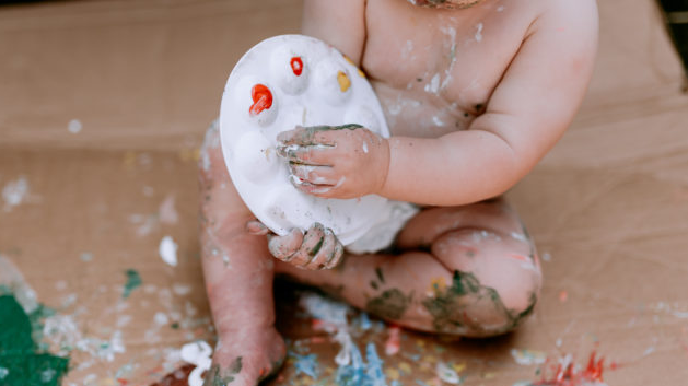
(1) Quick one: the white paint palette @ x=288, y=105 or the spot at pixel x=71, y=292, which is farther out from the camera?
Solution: The spot at pixel x=71, y=292
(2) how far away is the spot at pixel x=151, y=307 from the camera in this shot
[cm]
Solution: ~128.0 cm
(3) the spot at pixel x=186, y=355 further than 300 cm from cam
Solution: No
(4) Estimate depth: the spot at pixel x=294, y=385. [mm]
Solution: ~1185 mm
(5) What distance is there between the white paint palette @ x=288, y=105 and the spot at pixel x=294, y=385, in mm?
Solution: ~320 mm
